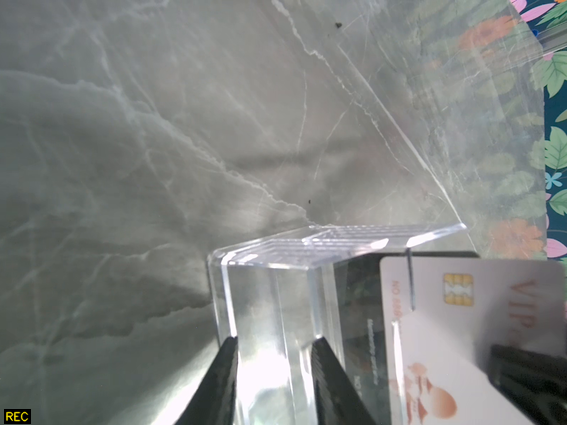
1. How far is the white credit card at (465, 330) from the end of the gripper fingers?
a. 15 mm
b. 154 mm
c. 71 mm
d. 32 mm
c
